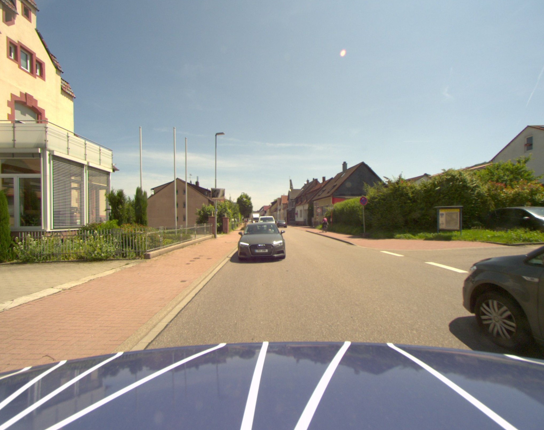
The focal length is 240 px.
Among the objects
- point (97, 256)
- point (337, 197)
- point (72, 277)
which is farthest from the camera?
point (337, 197)

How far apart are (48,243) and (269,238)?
8596 millimetres

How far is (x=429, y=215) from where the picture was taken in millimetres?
15564

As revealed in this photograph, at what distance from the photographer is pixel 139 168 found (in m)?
14.2

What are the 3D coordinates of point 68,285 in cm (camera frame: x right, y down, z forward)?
(-504, 176, 585)

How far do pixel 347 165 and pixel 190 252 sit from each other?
115 ft

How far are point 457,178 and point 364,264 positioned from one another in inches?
431

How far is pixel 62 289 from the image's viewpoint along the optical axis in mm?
5573

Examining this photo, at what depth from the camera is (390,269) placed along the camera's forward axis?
7649 mm

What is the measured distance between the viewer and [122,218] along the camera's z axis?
11.0 meters

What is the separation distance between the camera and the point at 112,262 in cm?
881

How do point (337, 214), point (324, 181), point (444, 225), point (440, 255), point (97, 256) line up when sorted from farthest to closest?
point (324, 181)
point (337, 214)
point (444, 225)
point (440, 255)
point (97, 256)

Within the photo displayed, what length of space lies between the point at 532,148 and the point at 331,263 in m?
44.8

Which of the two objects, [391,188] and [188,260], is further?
[391,188]

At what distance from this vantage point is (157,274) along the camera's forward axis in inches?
283

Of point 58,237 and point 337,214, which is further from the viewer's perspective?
point 337,214

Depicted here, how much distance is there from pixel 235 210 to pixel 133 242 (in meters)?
30.1

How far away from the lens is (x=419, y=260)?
920 centimetres

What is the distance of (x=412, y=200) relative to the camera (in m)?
15.9

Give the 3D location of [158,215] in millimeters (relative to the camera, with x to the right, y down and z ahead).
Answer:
(-23821, 109, 50288)

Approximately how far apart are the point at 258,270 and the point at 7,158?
11.3m

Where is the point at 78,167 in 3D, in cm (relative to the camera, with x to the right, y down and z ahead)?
(-936, -230, 1157)

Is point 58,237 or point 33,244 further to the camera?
point 58,237
